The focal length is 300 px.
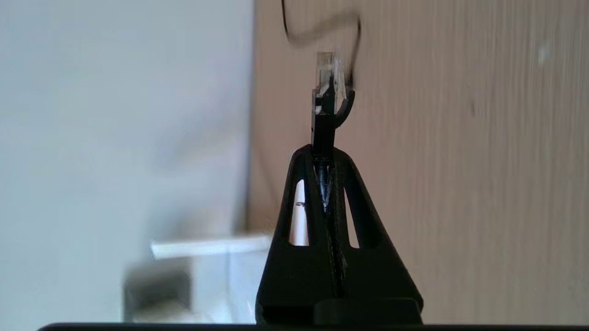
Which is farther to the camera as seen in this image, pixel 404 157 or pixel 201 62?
pixel 201 62

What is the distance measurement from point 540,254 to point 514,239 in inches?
0.78

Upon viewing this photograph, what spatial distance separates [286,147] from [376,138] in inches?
5.61

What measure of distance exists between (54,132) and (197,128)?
163 millimetres

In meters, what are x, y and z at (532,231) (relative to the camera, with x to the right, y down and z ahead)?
(0.196, 0.052, 0.244)

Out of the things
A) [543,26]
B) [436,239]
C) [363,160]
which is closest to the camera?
[543,26]

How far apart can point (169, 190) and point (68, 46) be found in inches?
7.68

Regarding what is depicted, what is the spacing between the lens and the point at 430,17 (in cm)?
29.6

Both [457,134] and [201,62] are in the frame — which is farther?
[201,62]

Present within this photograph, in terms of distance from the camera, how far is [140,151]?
14.68 inches

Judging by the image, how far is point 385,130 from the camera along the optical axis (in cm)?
33.1

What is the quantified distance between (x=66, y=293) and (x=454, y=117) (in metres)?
0.45

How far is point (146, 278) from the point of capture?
0.39m

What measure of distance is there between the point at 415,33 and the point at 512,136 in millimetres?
139

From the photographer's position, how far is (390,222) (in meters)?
0.33

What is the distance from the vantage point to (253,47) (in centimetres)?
48.1

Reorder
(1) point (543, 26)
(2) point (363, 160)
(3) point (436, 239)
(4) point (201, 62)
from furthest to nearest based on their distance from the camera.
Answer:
(4) point (201, 62) → (2) point (363, 160) → (3) point (436, 239) → (1) point (543, 26)

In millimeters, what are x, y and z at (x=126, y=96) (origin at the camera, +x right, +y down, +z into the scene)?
(-202, -88, 358)

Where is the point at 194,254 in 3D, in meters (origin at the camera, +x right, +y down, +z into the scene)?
(-0.147, 0.125, 0.435)

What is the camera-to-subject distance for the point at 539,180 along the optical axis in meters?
0.24

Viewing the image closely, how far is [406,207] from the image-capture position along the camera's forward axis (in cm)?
31.5

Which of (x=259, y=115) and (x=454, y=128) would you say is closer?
(x=454, y=128)

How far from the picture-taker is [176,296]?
0.41 m
